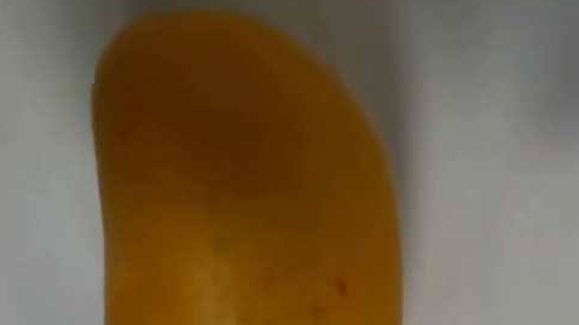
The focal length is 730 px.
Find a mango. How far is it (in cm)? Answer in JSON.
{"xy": [249, 256], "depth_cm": 12.0}
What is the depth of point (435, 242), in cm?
18.1
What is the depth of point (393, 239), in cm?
13.0
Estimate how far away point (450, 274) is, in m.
0.185
